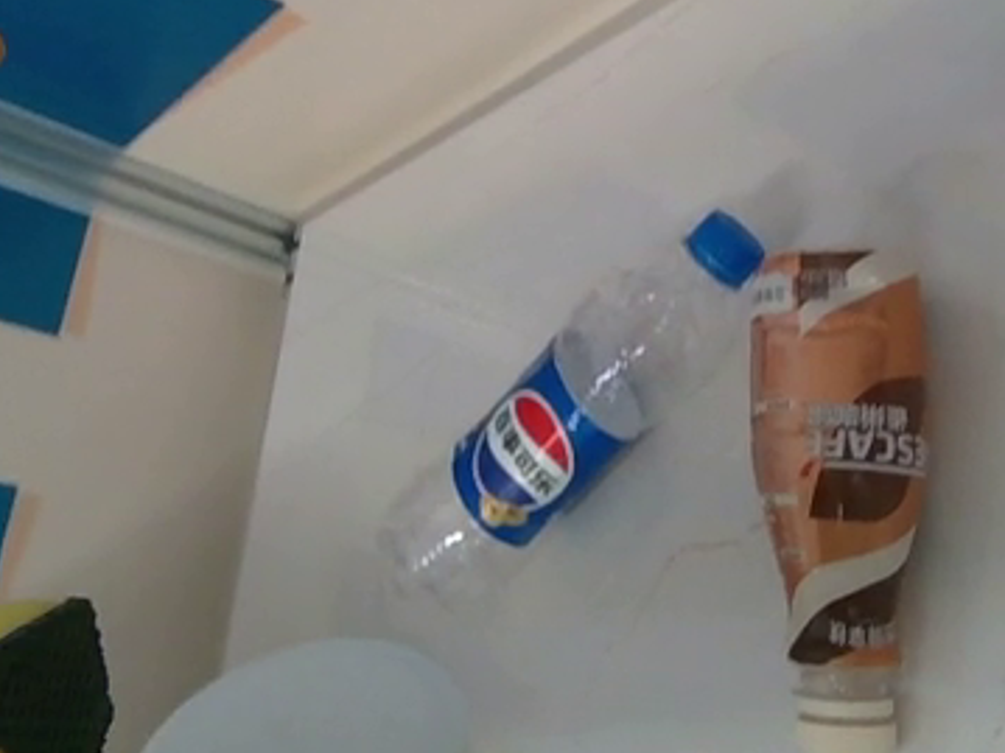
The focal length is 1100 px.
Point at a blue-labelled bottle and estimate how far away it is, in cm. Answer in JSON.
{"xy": [645, 340], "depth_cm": 45.7}
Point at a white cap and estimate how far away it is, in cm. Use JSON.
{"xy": [838, 729], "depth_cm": 34.0}
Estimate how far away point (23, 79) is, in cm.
73.7
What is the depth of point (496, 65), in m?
0.70
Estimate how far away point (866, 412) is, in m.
0.35
